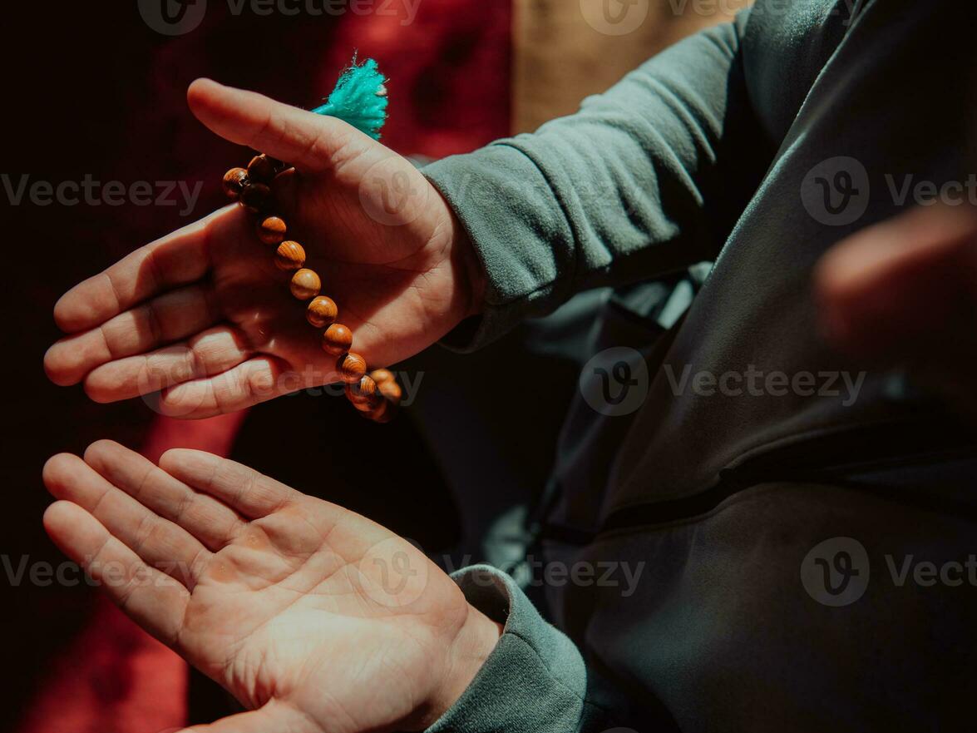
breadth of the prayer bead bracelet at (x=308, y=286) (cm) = 1
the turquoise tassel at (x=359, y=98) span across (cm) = 3
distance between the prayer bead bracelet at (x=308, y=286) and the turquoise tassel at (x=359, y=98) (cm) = 8
